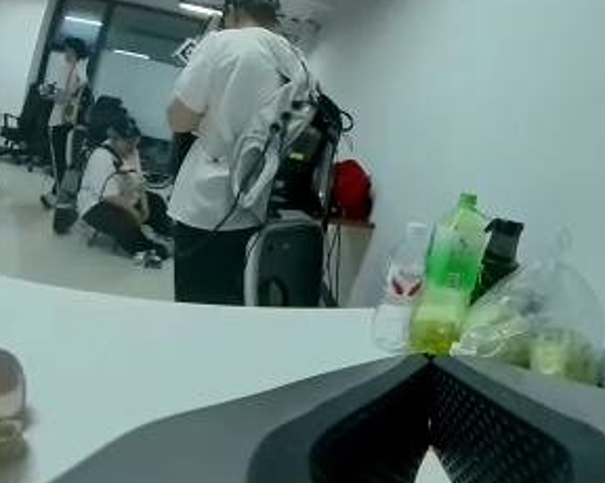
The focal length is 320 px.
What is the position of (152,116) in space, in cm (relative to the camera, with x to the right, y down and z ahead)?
(-201.0, -152.4, 409.9)

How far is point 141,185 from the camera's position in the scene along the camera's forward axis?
98.02 inches

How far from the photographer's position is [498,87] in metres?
0.842

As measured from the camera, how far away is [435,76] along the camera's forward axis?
121.3 cm

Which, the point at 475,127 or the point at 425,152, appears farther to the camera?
the point at 425,152

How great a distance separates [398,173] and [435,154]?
0.967 ft

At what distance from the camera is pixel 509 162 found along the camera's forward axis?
2.619 feet

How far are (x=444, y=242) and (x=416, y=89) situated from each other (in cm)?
118.7

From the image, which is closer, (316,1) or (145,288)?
(145,288)

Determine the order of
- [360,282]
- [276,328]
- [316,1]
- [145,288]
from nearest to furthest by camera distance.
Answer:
[276,328] → [360,282] → [145,288] → [316,1]

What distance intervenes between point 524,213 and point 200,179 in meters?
0.904

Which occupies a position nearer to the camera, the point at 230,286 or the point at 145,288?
the point at 230,286

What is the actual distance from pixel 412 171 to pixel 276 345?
1.059 metres

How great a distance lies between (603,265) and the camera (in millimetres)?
498

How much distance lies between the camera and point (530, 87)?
71.4cm

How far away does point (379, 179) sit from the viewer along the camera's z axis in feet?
5.370

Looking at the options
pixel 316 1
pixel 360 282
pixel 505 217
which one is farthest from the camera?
pixel 316 1

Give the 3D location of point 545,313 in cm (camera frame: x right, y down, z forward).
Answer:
(36.2, 12.7, 39.4)

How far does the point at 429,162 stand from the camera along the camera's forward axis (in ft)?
3.979

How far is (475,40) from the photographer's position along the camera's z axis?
962 millimetres

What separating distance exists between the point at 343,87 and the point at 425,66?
121.3 cm

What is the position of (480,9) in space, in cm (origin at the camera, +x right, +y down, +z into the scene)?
(64.3, -94.9, 94.3)

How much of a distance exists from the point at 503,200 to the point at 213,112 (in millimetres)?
864
